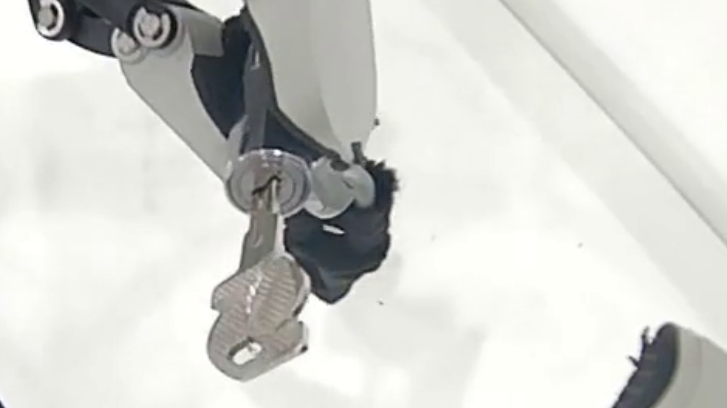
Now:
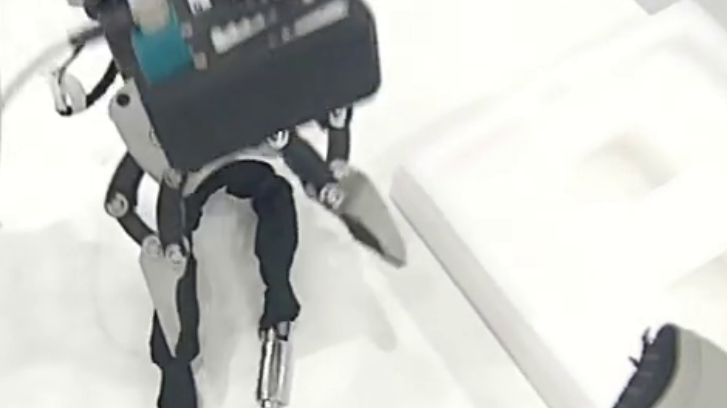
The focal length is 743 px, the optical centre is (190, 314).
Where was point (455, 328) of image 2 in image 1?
[542, 90]
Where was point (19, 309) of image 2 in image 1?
[97, 147]
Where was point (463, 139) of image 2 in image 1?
out of view
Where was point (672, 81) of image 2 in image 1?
out of view
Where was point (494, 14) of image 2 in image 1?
out of view
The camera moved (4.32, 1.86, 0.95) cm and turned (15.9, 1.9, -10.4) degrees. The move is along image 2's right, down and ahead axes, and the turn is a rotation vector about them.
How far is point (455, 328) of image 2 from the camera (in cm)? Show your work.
Match in image 1: (542, 90)
Lens distortion: too large to triangulate
Depth ≈ 42.6 cm
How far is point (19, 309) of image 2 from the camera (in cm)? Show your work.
Match in image 1: (97, 147)
Lens distortion: small
Without the rotation = (97, 147) rotated by (-15.9, -1.9, 10.4) degrees = (87, 339)
Shift in x = 87 - 19 = 68 px
Pixels from centre = 87 - 190 = -103 px
Depth = (focal length · move right - pixels from centre · move ahead) / shift = (743 · 4.32 - (-103) · 0.95) / 68 = (3209.76 - (-97.85)) / 68 = 3307.61 / 68 = 48.6 cm
